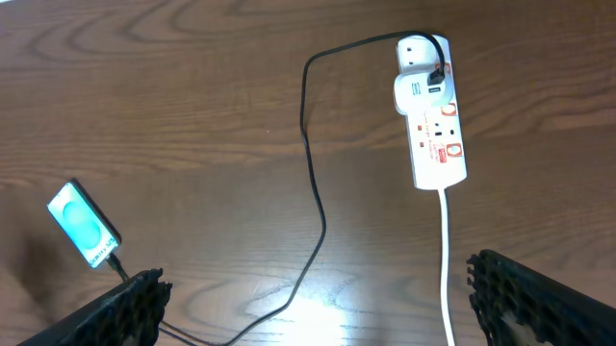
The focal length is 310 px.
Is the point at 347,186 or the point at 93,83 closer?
the point at 347,186

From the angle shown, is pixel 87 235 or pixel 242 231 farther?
pixel 87 235

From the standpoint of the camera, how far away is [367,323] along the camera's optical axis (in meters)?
0.439

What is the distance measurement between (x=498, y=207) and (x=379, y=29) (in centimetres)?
29.7

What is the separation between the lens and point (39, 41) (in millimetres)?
565

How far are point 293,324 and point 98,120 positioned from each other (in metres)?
0.468

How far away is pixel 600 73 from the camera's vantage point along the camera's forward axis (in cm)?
39.6

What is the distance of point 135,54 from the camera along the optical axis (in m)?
0.527

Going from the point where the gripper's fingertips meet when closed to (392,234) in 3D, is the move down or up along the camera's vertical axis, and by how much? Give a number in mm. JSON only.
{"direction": "down", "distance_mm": 53}

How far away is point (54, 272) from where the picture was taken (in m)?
0.541

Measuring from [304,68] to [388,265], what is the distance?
312 millimetres

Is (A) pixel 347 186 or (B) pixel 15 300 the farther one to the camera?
(B) pixel 15 300

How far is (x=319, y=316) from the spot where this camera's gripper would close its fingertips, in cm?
39.9

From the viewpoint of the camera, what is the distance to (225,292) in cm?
48.1

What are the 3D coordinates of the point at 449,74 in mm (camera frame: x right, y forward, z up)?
(178, 384, 120)

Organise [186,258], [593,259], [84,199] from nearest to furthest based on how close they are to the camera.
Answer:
[593,259], [186,258], [84,199]

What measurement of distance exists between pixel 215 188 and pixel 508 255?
425 mm

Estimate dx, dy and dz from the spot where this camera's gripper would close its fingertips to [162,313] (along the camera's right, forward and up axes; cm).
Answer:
(-4.6, 0.5, -1.1)

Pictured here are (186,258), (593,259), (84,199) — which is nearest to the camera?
(593,259)

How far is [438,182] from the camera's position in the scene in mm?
404

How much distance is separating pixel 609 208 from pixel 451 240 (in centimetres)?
19.2

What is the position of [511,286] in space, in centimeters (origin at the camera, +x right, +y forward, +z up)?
(4.9, 7.4, -2.8)

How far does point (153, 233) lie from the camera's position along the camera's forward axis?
1.666 ft

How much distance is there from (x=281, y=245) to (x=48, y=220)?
427 millimetres

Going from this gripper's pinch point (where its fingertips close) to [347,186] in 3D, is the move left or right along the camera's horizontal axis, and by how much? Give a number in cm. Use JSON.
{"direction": "right", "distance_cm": 6.2}

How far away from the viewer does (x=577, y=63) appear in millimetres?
401

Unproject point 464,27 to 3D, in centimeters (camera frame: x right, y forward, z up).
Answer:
(22.1, 42.9, 20.0)
